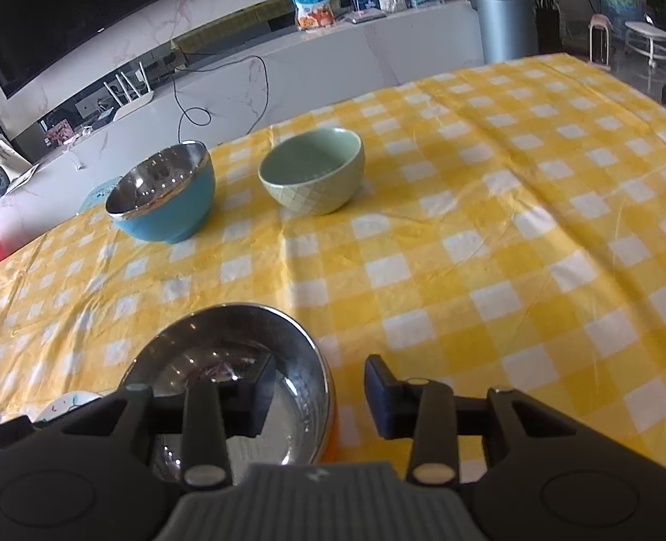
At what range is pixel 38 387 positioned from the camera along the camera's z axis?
31.0 centimetres

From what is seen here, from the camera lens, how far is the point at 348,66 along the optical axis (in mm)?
1413

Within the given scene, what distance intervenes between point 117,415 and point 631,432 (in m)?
0.246

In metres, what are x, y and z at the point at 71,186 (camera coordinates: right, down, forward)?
(-1.197, -0.387, 1.471)

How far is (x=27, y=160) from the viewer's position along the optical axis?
1.544 metres

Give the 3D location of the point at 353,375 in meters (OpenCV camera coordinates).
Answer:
(0.013, 0.067, 0.244)

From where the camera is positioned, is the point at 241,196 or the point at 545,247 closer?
the point at 545,247

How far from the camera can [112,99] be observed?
1.471 m

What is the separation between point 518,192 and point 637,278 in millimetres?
132

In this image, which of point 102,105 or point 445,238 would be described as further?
point 102,105

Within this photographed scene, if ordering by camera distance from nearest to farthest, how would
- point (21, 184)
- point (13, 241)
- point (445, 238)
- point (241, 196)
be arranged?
1. point (445, 238)
2. point (241, 196)
3. point (21, 184)
4. point (13, 241)

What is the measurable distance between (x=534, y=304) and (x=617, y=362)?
0.073 m

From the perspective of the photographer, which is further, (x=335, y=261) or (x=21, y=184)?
(x=21, y=184)

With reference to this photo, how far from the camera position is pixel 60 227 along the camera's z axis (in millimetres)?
553

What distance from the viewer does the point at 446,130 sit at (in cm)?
41.2

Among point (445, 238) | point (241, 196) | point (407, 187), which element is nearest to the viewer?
point (445, 238)

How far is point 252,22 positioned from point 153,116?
0.607 metres

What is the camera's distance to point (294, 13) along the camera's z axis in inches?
57.64

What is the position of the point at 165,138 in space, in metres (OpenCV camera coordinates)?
(-0.691, -0.550, 1.449)

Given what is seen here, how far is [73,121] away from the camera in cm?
151.9

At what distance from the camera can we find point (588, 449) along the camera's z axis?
5.6 centimetres

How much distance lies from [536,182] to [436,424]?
316 mm

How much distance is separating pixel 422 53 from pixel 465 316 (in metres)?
1.520
